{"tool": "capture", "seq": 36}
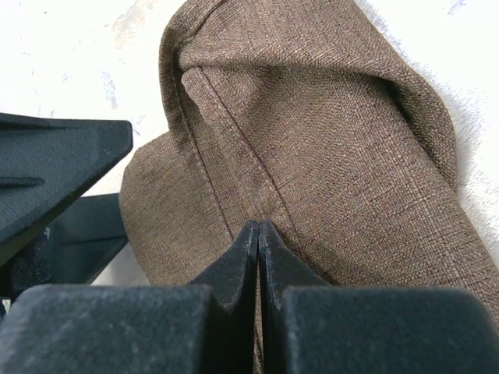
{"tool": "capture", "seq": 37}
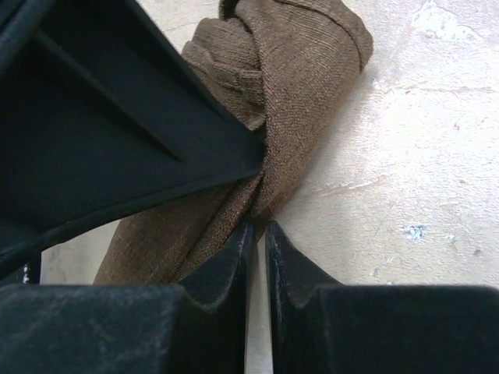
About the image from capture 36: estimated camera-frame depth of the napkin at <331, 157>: 0.127 meters
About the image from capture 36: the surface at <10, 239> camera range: 0.104 meters
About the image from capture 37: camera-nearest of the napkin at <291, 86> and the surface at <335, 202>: the napkin at <291, 86>
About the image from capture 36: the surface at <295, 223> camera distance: 0.136 meters
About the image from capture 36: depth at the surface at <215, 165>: 0.157 meters
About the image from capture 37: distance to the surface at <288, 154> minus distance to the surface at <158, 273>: -0.023 meters
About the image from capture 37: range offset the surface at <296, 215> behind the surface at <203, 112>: 0.041 meters
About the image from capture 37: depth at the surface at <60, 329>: 0.032 meters
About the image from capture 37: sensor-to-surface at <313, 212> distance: 0.147 meters
